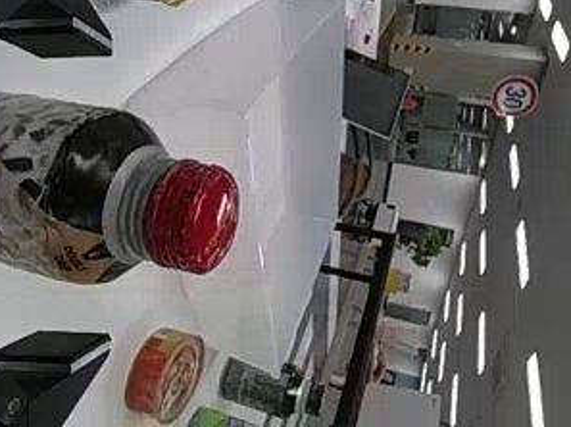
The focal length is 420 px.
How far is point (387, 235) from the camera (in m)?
1.811
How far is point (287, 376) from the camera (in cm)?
52.3
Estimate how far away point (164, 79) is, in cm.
29.4
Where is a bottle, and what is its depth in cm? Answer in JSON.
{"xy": [83, 204], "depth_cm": 12.9}
